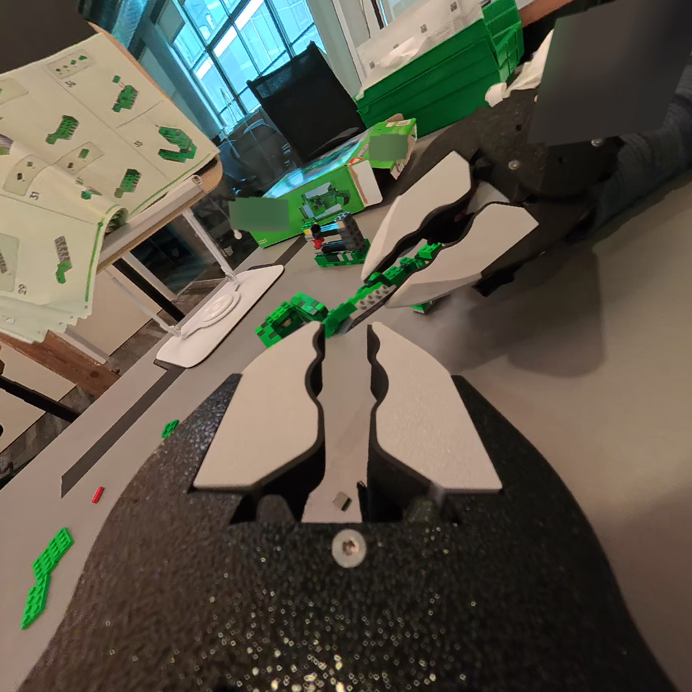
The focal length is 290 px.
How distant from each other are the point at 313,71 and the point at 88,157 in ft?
4.594

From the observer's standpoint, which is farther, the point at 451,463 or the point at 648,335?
the point at 648,335

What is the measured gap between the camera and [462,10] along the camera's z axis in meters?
0.544

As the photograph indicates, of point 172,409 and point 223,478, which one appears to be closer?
point 223,478

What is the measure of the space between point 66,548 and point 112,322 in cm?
370.1

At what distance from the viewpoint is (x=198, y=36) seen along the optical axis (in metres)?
4.463

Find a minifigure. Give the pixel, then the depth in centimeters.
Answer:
(337, 242), 39.0 centimeters

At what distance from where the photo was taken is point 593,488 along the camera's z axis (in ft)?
0.418

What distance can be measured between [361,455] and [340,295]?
0.668 ft

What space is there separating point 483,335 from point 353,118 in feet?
5.288

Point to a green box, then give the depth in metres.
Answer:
(318, 195), 0.504 metres

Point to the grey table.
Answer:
(486, 393)

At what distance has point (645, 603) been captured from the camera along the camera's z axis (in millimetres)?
101

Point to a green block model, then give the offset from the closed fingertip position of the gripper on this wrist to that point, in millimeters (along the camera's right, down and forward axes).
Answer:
[292, 318], offset (-60, -22, 180)

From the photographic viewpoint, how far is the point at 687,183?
217mm

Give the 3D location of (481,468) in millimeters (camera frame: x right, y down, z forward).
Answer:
(31, 28, 67)

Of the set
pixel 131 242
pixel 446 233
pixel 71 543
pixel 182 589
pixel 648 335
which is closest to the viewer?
pixel 182 589

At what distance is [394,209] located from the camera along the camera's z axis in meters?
0.177

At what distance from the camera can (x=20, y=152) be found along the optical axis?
29.0 cm

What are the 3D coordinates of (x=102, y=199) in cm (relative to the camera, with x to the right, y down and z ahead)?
(-25.9, -15.5, 30.9)

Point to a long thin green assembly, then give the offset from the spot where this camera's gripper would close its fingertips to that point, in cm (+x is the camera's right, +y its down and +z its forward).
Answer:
[373, 296], offset (1.6, -1.9, 2.2)

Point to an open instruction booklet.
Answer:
(74, 169)

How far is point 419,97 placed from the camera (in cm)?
59.2
